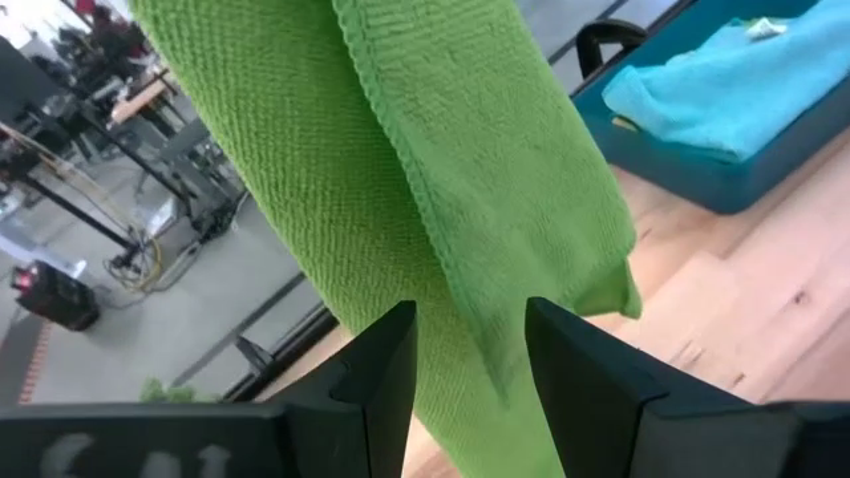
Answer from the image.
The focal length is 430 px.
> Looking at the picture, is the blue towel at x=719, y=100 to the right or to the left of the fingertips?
right
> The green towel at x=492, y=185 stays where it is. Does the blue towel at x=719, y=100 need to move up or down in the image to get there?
down
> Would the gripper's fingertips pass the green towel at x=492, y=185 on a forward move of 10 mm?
no
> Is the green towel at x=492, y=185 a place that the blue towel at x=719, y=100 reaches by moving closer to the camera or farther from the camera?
closer
